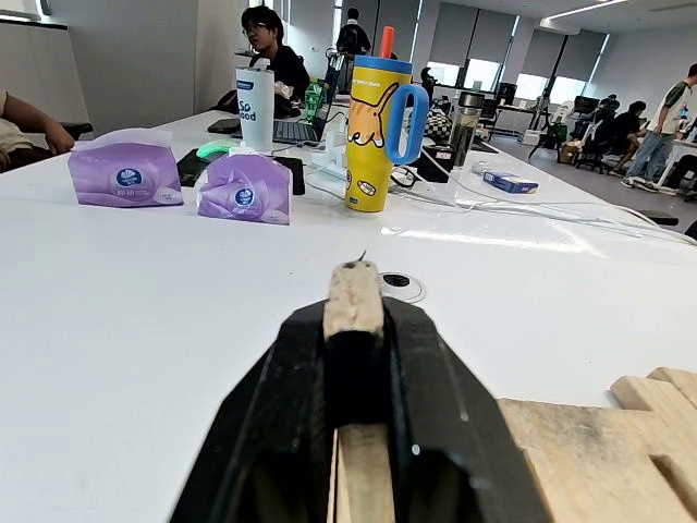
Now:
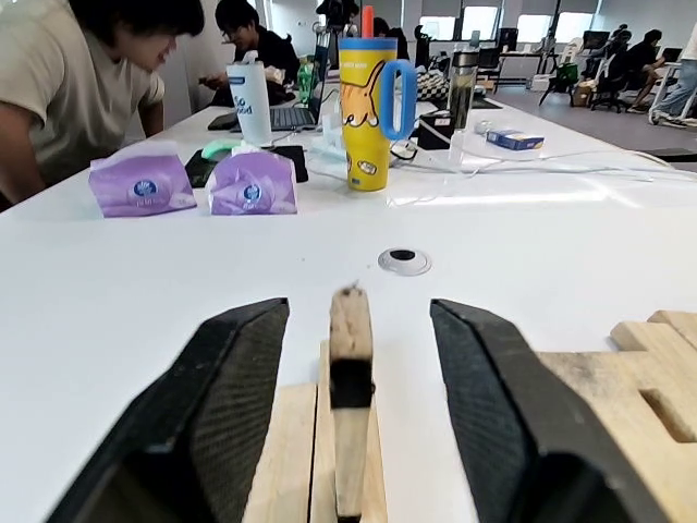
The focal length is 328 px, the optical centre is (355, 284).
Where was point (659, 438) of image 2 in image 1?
[676, 516]
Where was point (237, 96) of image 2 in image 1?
[243, 101]
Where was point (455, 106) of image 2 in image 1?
[456, 143]
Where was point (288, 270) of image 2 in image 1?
[272, 282]
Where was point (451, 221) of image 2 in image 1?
[447, 252]
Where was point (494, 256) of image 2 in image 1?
[491, 293]
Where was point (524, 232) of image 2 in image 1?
[520, 272]
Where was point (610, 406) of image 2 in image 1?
[620, 473]
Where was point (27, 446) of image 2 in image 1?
out of view
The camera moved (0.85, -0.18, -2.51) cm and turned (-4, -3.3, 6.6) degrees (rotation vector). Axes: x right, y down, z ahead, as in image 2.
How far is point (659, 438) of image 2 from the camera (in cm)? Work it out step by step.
In image 1: (676, 516)
Lens distortion: too large to triangulate
Depth by eye ≈ 17.8 cm
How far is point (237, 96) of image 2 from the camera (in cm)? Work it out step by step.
In image 1: (243, 101)
Lens distortion: small
With the camera's turn undone = (243, 101) rotated by (4, 3.3, -6.6) degrees = (238, 87)
Parallax in y = 87 - 96 = -9 px, too small to triangulate
Depth by eye ≈ 80.3 cm
